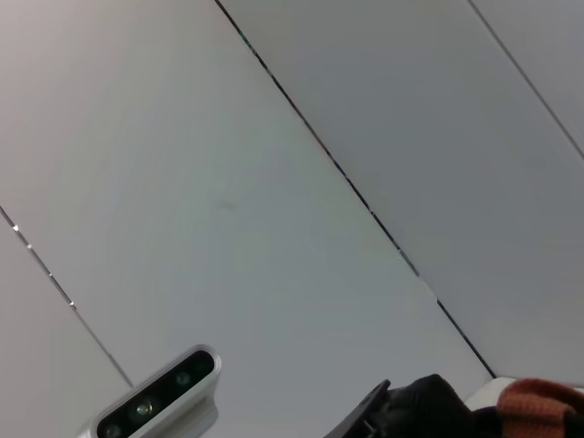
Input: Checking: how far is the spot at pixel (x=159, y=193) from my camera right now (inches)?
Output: 31.6
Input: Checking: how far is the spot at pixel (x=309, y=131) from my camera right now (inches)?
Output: 33.5
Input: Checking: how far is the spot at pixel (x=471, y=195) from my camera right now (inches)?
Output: 24.5
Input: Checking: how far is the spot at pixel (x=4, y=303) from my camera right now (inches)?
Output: 29.3
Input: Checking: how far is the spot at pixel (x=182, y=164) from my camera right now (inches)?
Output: 32.0
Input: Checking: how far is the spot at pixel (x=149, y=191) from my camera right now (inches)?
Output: 31.5
